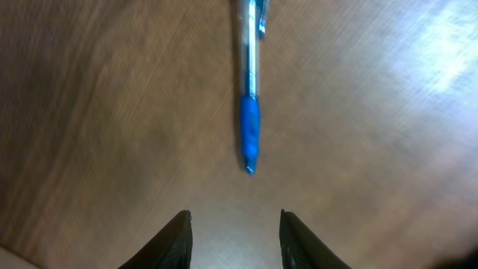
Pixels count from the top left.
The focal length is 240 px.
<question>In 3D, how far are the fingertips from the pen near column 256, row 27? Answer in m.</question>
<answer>0.111 metres</answer>
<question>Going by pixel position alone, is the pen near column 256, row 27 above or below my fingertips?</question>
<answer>above</answer>
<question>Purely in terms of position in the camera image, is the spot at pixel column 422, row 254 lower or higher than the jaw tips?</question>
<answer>lower</answer>
